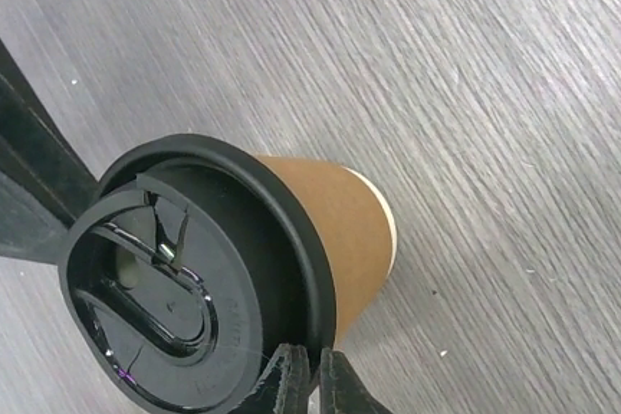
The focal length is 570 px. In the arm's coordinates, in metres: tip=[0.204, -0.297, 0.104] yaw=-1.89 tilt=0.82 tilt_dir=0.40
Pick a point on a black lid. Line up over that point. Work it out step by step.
Black lid: at (196, 270)
Where the gripper would land: (449, 282)
Error right in the image ≈ -0.031 m
Error up in the image ≈ 0.023 m
Image right, in the arm's axes = (cos(yaw), sin(yaw)) = (cos(-1.89), sin(-1.89)) = (-0.314, -0.949)
Image up, in the arm's axes = (-sin(yaw), cos(yaw)) = (0.949, -0.314)
Move = error right · image right + error up · image up = -0.031 · (-0.314, -0.949) + 0.023 · (0.949, -0.314) = (0.032, 0.022) m
Goal = tip + move = (0.204, -0.297) + (0.032, 0.022) = (0.236, -0.275) m
Distance to move = √(0.032² + 0.022²) = 0.039 m
Lined up before moving (within 0.02 m)? 0.039 ≥ 0.02, so no
